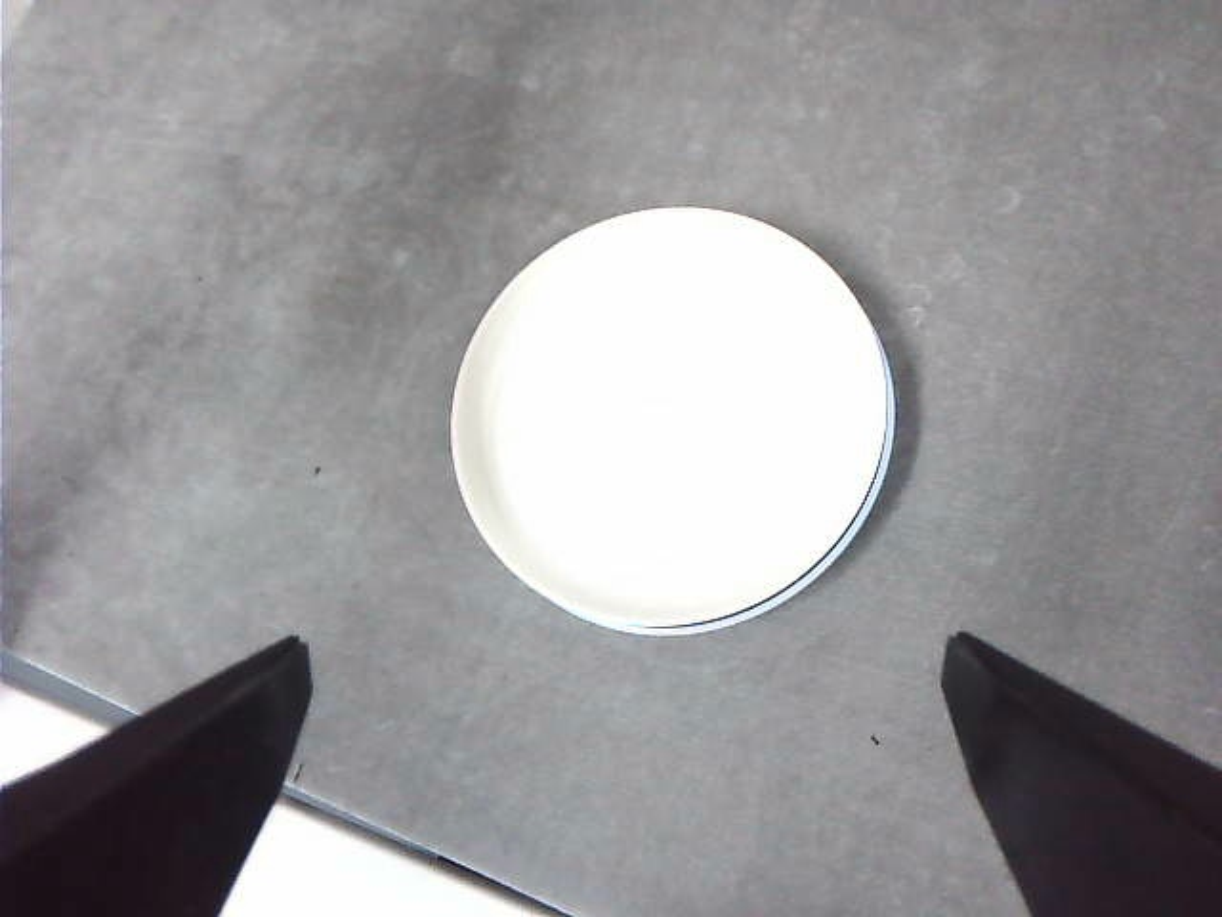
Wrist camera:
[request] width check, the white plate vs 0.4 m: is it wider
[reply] No
